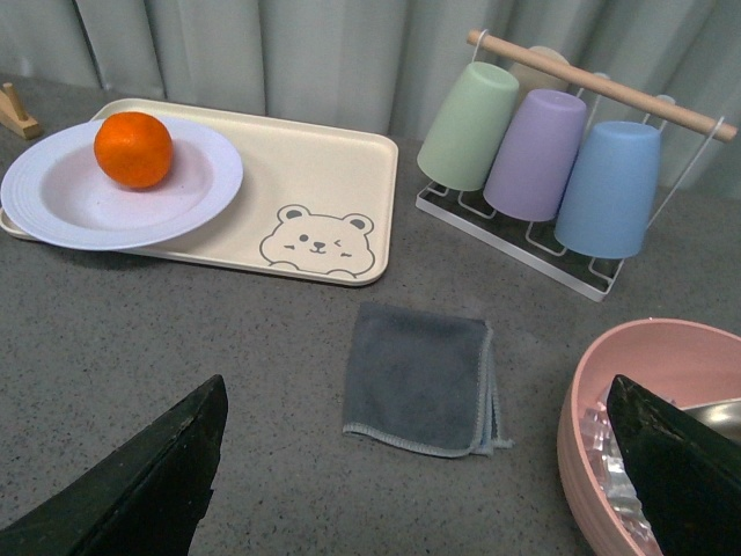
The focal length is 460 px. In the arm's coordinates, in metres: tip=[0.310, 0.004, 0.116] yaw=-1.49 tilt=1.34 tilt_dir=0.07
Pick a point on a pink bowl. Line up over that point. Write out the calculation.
Pink bowl: pixel (686, 361)
Spot straight below the gripper: below the image
Error right in the image ≈ 0.246 m
Error up in the image ≈ 0.157 m
Image right, in the arm's axes = (cos(yaw), sin(yaw)) = (cos(-1.49), sin(-1.49)) = (0.081, -0.997)
Image up, in the arm's axes = (-sin(yaw), cos(yaw)) = (0.997, 0.081)
Move = error right * image right + error up * image up = 0.246 * (0.081, -0.997) + 0.157 * (0.997, 0.081) = (0.176, -0.233) m
New position = tip + move = (0.310, 0.004) + (0.176, -0.233) = (0.486, -0.229) m
Length of the move = sqrt(0.176^2 + (-0.233)^2) = 0.292 m
Already lined up (within 0.02 m)? 0.292 >= 0.02, so no
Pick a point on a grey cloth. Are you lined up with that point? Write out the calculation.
Grey cloth: pixel (420, 388)
Spot straight below the gripper: below the image
Error right in the image ≈ 0.054 m
Error up in the image ≈ 0.156 m
Image right, in the arm's axes = (cos(yaw), sin(yaw)) = (cos(-1.49), sin(-1.49)) = (0.081, -0.997)
Image up, in the arm's axes = (-sin(yaw), cos(yaw)) = (0.997, 0.081)
Move = error right * image right + error up * image up = 0.054 * (0.081, -0.997) + 0.156 * (0.997, 0.081) = (0.160, -0.041) m
New position = tip + move = (0.310, 0.004) + (0.160, -0.041) = (0.470, -0.037) m
Length of the move = sqrt(0.160^2 + (-0.041)^2) = 0.165 m
Lined up (within 0.02 m)? 0.165 >= 0.02, so no
